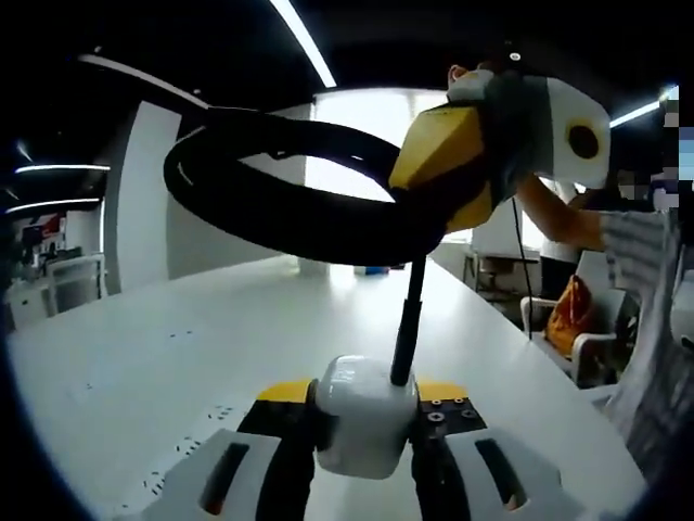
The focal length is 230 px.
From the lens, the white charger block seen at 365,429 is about 7 cm away.
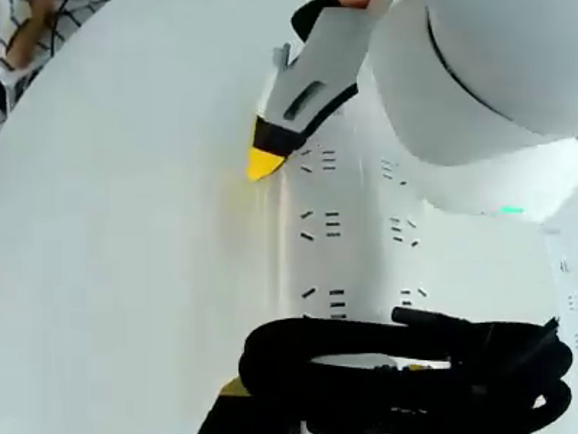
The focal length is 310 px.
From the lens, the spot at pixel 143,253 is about 18 cm away.
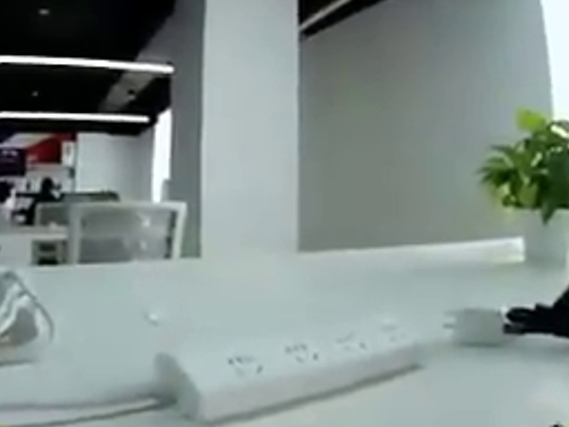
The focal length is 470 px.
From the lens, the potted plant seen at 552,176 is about 91 cm away.
